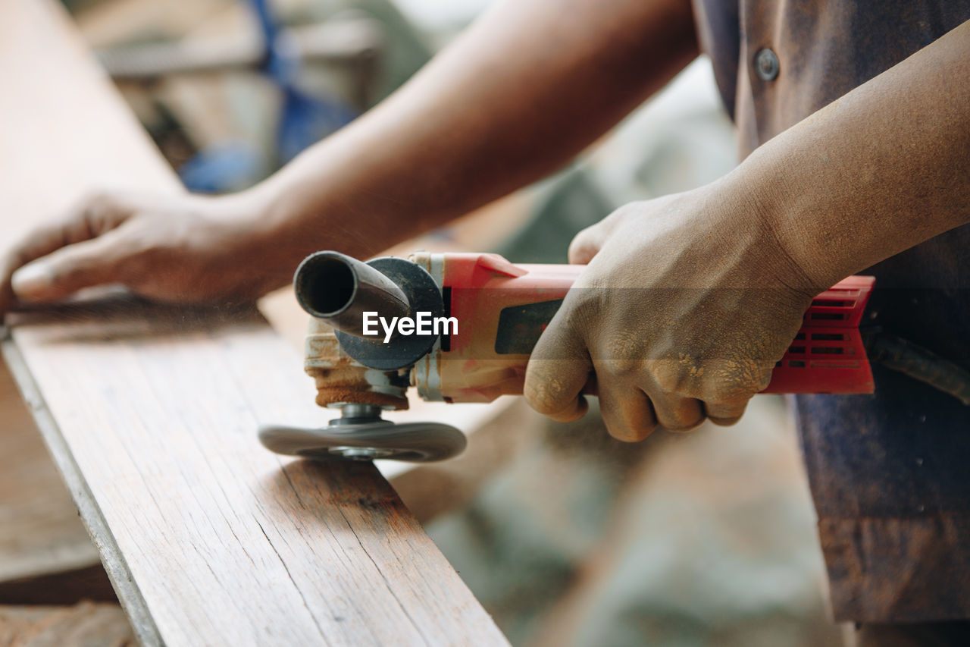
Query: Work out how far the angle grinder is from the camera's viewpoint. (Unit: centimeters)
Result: 47.8 centimeters
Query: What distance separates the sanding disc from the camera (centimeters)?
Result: 48.0 centimeters
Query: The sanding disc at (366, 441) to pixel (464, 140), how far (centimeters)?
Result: 21.1 centimeters
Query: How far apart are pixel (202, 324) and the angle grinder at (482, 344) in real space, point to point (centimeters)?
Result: 20.5 centimeters
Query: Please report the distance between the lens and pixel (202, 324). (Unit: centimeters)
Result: 59.7 centimeters
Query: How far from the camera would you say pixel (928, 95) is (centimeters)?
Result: 39.3 centimeters
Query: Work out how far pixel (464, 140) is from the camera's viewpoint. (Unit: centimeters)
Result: 60.3 centimeters
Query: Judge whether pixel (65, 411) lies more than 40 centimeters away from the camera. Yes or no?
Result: yes
